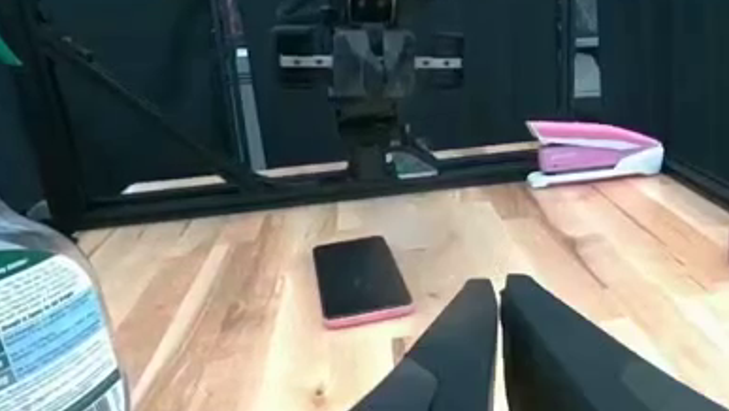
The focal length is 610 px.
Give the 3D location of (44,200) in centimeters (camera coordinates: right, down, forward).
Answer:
(-38.8, -0.6, 79.5)

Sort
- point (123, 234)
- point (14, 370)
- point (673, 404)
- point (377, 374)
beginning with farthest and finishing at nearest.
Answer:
1. point (123, 234)
2. point (377, 374)
3. point (14, 370)
4. point (673, 404)

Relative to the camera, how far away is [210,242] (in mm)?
685

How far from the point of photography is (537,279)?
0.51m

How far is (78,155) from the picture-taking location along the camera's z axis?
0.78 meters

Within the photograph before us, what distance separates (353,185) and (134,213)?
267 millimetres

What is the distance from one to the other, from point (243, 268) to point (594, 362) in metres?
0.56

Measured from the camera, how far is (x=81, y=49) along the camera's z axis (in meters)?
0.72

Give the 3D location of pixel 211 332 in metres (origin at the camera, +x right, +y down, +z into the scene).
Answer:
(-0.118, 0.100, 0.499)

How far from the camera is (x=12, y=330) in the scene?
321 millimetres

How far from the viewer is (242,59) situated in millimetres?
1431

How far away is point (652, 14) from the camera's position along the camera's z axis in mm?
1193

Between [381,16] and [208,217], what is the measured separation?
1.089ft

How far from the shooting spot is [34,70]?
0.72 metres

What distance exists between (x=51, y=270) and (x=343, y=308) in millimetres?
224

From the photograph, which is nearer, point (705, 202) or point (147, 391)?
point (147, 391)

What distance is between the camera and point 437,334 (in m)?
0.08

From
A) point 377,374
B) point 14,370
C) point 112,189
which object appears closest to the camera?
point 14,370

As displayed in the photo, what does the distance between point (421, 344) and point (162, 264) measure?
60.5cm

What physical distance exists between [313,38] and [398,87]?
9.3 cm

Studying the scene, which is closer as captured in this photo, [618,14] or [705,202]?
[705,202]

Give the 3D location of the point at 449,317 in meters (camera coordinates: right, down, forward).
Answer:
(0.012, 0.016, 0.087)

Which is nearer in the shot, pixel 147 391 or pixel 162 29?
pixel 147 391
